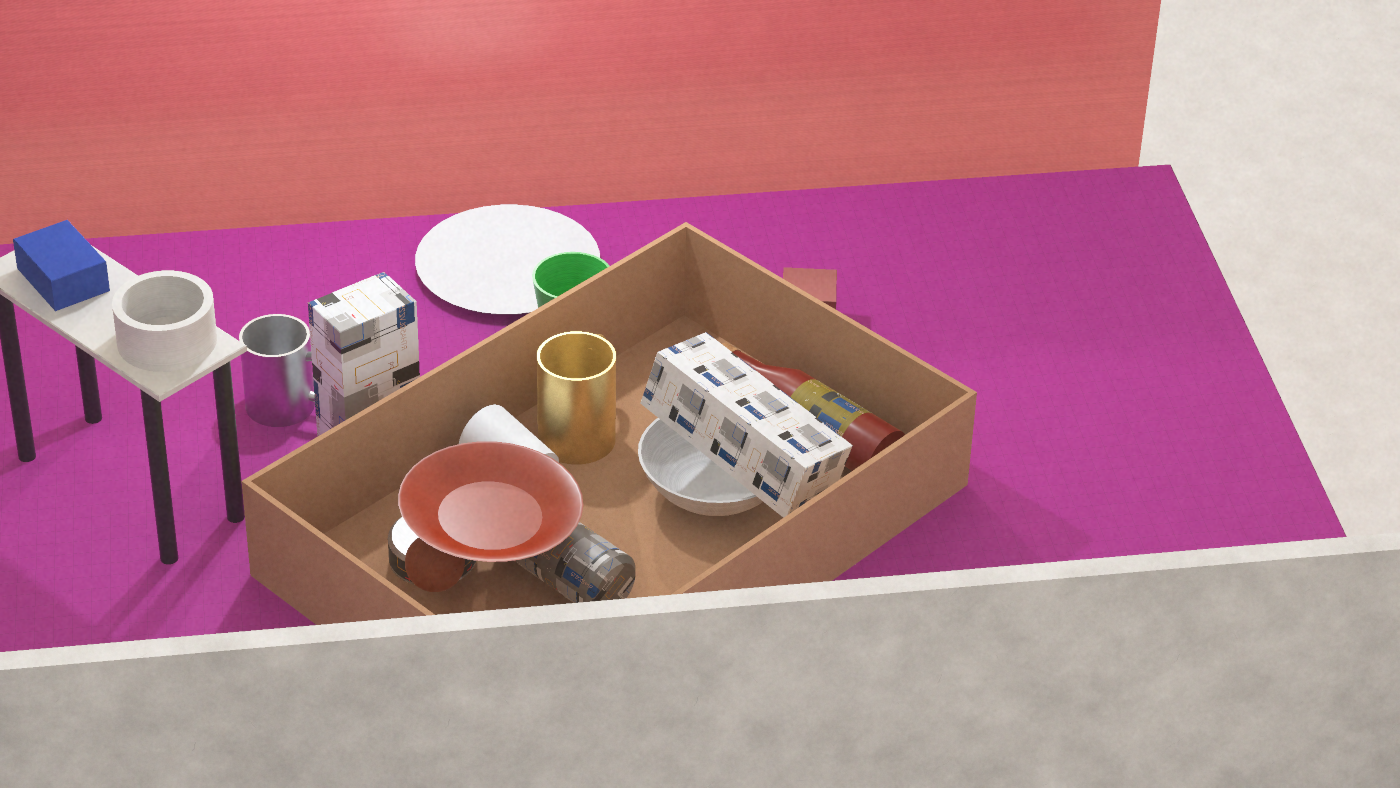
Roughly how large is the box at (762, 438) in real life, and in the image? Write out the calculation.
True span ≈ 21.3 cm
Opposite edges: (656, 356), (826, 488)
Span in pixels = √((826 − 656)² + (488 − 356)²) = 215 px
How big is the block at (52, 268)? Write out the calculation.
True span ≈ 7.2 cm
Opposite edges: (26, 278), (96, 252)
Span in pixels = √((96 − 26)² + (278 − 252)²) = 75 px
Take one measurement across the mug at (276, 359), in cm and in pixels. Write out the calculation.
True span ≈ 11.6 cm
Opposite edges: (272, 314), (282, 426)
Span in pixels = √((282 − 272)² + (426 − 314)²) = 112 px
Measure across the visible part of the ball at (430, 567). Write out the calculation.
True span ≈ 5.4 cm
Opposite edges: (405, 556), (458, 580)
Span in pixels = √((458 − 405)² + (580 − 556)²) = 58 px
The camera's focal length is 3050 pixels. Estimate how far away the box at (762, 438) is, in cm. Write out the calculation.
Distance from the camera = focal length × true span ÷ span in pixels = 3050 × 21.3 ÷ 215 = 302.2 cm
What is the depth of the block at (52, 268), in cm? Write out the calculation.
Distance from the camera = focal length × true span ÷ span in pixels = 3050 × 7.2 ÷ 75 = 292.8 cm
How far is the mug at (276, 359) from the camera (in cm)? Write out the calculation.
Distance from the camera = focal length × true span ÷ span in pixels = 3050 × 11.6 ÷ 112 = 315.9 cm
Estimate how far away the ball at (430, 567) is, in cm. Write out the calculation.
Distance from the camera = focal length × true span ÷ span in pixels = 3050 × 5.4 ÷ 58 = 284.0 cm
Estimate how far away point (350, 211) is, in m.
3.566
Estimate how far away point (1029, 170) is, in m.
3.677
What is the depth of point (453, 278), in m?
3.312
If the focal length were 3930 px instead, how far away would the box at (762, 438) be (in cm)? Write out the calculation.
Distance from the camera = focal length × true span ÷ span in pixels = 3930 × 21.3 ÷ 215 = 389.3 cm
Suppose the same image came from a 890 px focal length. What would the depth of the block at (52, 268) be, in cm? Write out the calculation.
Distance from the camera = focal length × true span ÷ span in pixels = 890 × 7.2 ÷ 75 = 85.4 cm
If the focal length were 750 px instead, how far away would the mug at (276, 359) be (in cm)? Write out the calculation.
Distance from the camera = focal length × true span ÷ span in pixels = 750 × 11.6 ÷ 112 = 77.7 cm
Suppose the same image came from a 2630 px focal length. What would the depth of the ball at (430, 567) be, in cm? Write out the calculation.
Distance from the camera = focal length × true span ÷ span in pixels = 2630 × 5.4 ÷ 58 = 244.9 cm
